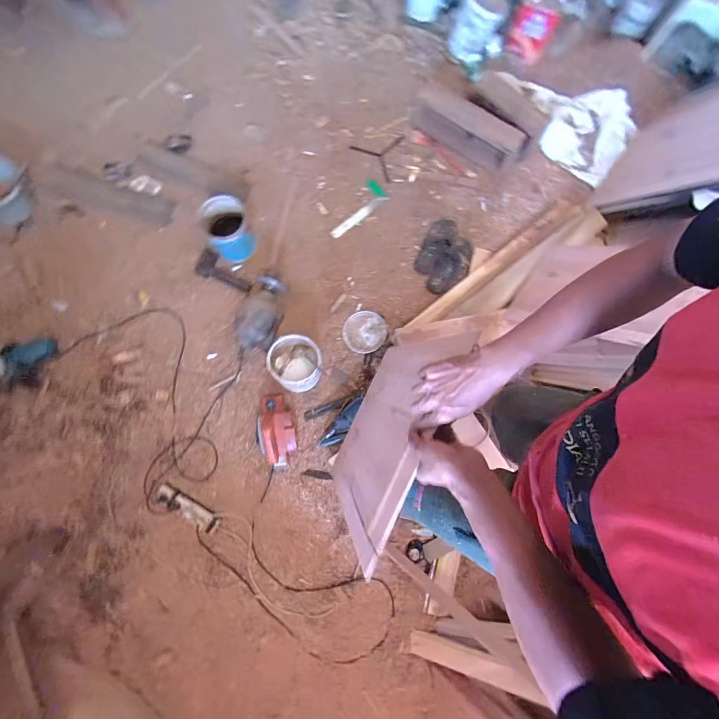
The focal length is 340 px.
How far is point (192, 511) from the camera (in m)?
1.227
